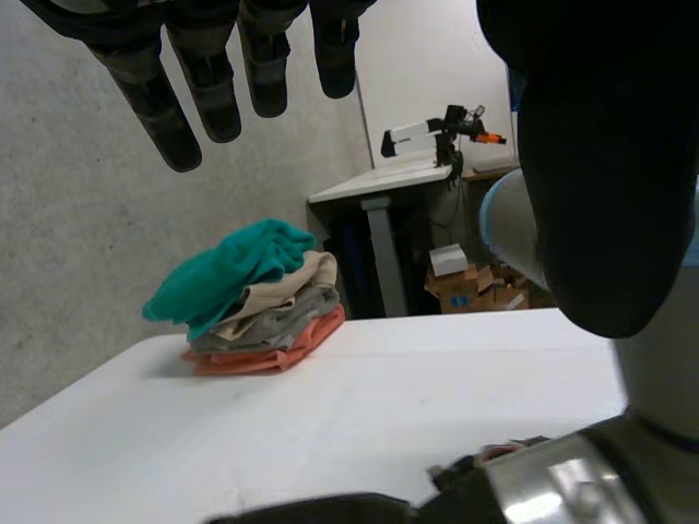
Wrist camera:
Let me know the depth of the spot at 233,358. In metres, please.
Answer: 0.662 m
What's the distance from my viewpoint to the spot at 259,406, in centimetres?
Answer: 55.5 cm
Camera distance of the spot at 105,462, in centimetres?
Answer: 50.6 cm
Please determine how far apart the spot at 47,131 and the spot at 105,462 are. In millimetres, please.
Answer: 609 mm
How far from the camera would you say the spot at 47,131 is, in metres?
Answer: 0.775 m
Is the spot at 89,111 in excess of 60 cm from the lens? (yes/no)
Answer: yes
